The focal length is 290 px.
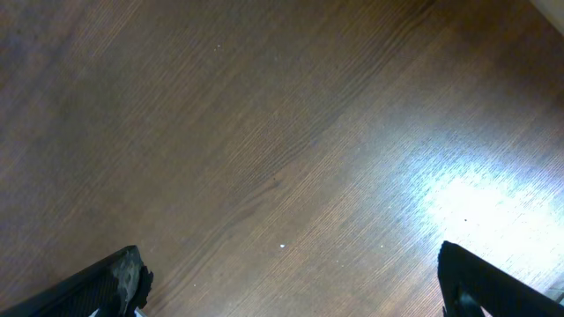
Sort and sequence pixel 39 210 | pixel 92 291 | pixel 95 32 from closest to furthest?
pixel 92 291 → pixel 95 32 → pixel 39 210

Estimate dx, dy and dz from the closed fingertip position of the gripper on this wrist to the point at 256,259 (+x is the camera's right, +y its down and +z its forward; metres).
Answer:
(-0.031, 0.101, 0.287)

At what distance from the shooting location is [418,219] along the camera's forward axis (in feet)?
1.236

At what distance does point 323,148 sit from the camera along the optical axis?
1.199 ft

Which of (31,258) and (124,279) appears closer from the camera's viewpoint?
(124,279)

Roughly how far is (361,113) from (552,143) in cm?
25.3

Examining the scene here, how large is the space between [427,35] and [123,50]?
1.235 ft

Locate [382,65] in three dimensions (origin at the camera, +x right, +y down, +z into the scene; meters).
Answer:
(0.127, -0.114, 0.354)

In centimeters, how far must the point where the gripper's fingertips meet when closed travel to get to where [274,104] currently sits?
28.3

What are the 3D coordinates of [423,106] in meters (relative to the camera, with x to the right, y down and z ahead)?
(0.182, -0.065, 0.360)

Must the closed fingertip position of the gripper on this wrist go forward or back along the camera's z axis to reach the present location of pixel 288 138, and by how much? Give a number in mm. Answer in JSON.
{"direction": "forward", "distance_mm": 269}

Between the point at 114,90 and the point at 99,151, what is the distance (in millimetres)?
81

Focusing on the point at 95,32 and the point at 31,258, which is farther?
the point at 31,258

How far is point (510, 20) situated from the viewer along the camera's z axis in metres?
0.349

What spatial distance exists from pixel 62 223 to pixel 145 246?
4.52 inches

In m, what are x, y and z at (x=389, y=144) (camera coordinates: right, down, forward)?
(0.141, -0.016, 0.365)

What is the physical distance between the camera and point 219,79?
355mm

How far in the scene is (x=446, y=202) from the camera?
0.374 meters

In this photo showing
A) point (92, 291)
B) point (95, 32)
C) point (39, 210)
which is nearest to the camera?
point (92, 291)

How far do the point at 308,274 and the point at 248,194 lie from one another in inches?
5.39

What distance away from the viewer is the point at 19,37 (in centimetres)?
34.9

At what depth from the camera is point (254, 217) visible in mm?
375

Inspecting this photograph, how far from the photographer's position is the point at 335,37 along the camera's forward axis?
350 mm

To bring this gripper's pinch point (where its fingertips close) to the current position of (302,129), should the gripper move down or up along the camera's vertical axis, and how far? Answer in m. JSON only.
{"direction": "up", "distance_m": 0.071}

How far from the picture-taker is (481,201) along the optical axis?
374 millimetres

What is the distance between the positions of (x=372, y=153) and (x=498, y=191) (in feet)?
0.580

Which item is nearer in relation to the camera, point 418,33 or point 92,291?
point 92,291
